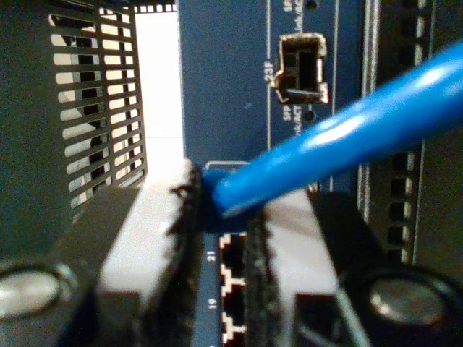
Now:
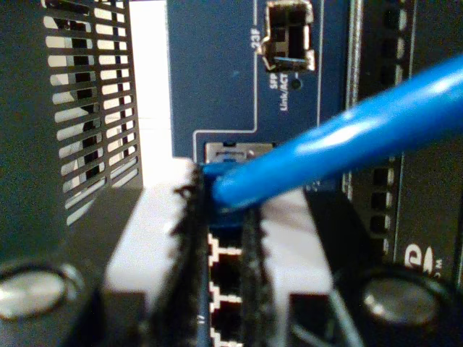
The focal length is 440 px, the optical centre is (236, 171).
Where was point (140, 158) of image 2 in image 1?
[147, 171]
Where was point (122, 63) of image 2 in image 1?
[129, 77]
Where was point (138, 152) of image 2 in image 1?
[145, 165]
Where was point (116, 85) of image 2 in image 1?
[122, 100]
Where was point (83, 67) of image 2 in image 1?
[90, 83]
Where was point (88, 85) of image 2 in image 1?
[95, 101]
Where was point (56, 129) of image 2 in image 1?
[63, 145]
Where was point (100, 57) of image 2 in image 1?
[107, 72]
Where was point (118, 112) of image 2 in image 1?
[124, 126]
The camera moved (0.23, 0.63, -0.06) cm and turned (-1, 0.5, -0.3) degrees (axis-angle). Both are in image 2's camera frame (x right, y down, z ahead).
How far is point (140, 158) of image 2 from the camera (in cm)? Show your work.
Match in image 1: (147, 171)
Lens distortion: small
Corrected for the turn = (147, 171) rotated by (1, -0.5, 0.3) degrees = (143, 163)
Disparity in y = 163 - 158 = 5 px, too small to triangulate
Estimated depth: about 54.3 cm
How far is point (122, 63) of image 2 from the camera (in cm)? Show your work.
Match in image 1: (129, 77)
Lens distortion: small
Corrected for the turn = (129, 77) rotated by (1, -0.5, 0.3) degrees = (125, 68)
Disparity in y = 68 - 63 = 5 px, too small to triangulate
Estimated depth: about 50.2 cm
